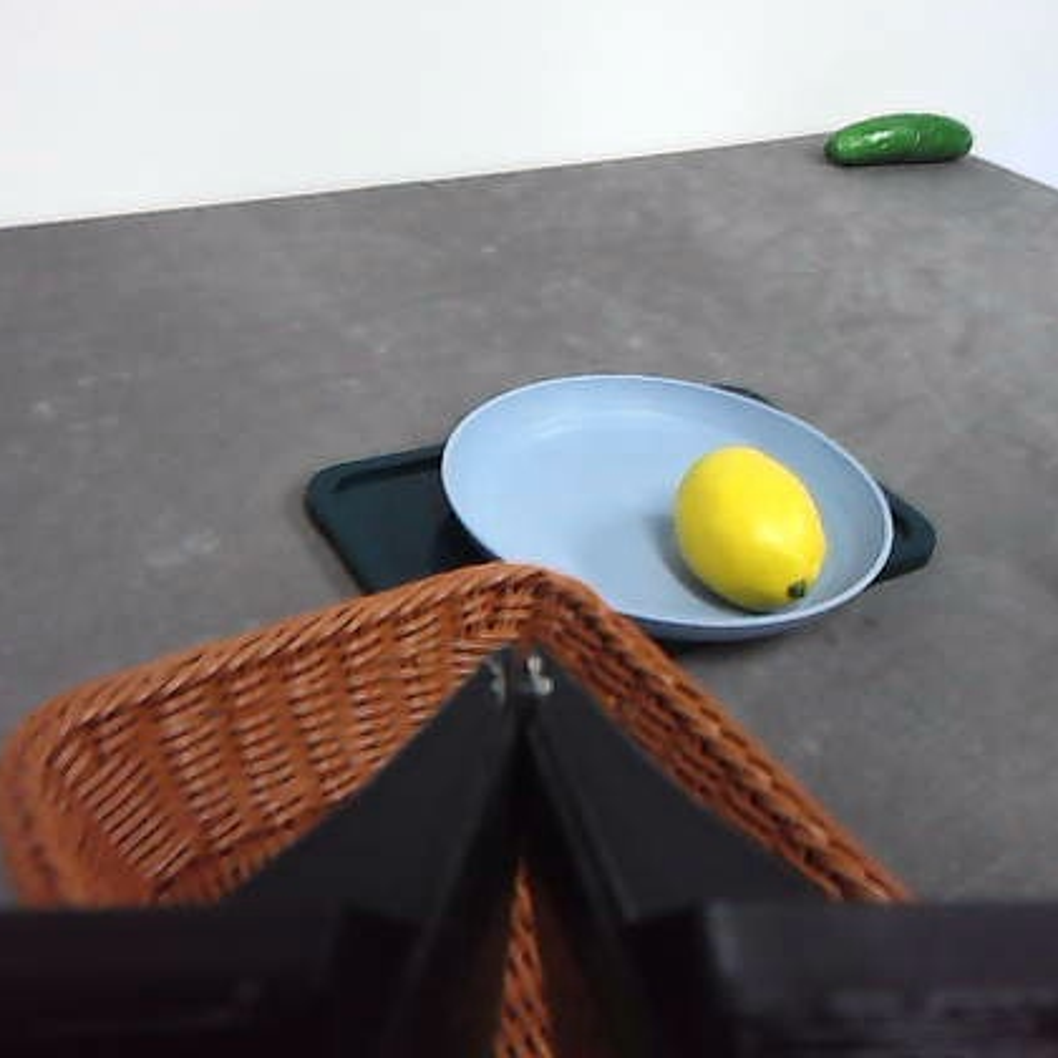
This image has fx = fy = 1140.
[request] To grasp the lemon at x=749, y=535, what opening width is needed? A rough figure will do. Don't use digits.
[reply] Three inches.
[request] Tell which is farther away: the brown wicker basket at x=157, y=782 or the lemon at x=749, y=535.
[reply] The lemon.
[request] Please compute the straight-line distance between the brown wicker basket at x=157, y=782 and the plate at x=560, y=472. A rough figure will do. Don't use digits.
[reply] Eleven inches.
